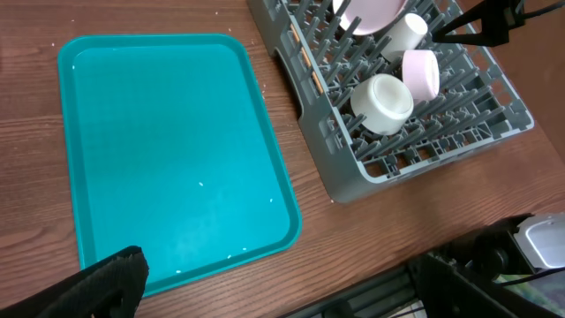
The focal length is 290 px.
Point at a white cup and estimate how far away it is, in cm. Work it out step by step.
Position in the image: (381, 97)
Opposite edges: (362, 83), (402, 123)
Apparent span = sqrt((402 - 362)^2 + (123 - 83)^2) = 57 px
Real span ≈ 10.3 cm
Depth = focal length * real span / apparent span = 290 * 10.3 / 57 = 52.4 cm
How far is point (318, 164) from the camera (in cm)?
51.8
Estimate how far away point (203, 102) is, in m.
0.494
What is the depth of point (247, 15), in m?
0.607
